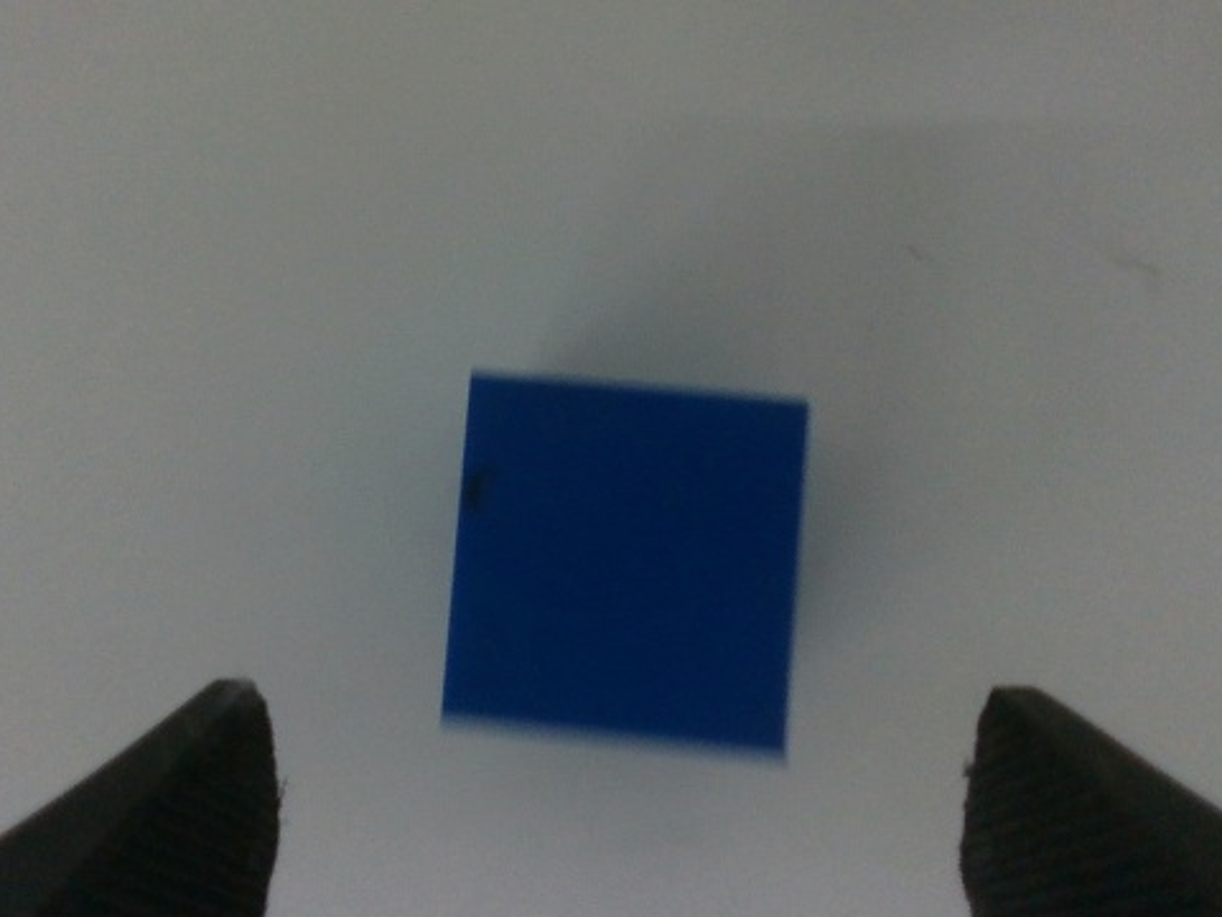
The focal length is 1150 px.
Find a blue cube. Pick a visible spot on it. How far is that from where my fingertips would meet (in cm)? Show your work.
Where the fingertips would meet: at (611, 775), depth ~ 11.9 cm
Blue cube: at (627, 523), depth ~ 16.8 cm
Ahead = object depth - fingertip depth = 16.8 - 11.9 = 4.9 cm
Right of the fingertips ~ 0.5 cm
Down from the fingertips ~ -2.3 cm
Distance = sqrt(ahead**2 + right**2 + down**2) = sqrt(4.9**2 + 0.5**2 + (-2.3)**2) = 5.4 cm
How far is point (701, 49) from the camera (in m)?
0.221
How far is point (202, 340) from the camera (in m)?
0.226
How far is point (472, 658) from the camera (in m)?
0.167
